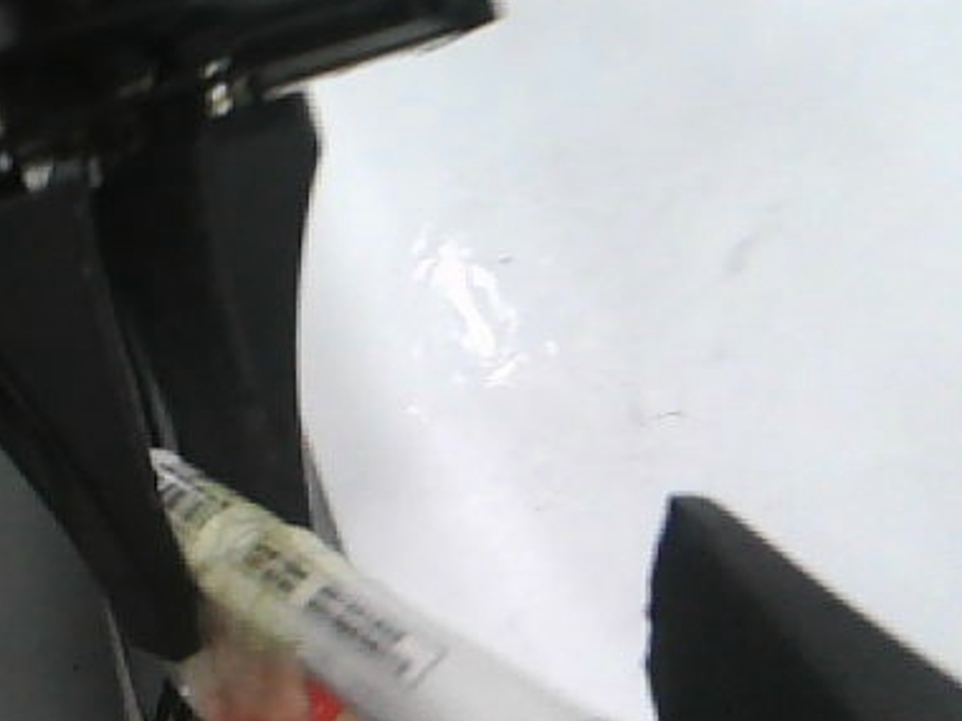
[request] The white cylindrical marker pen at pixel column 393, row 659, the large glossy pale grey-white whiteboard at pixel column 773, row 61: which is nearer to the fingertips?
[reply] The white cylindrical marker pen.
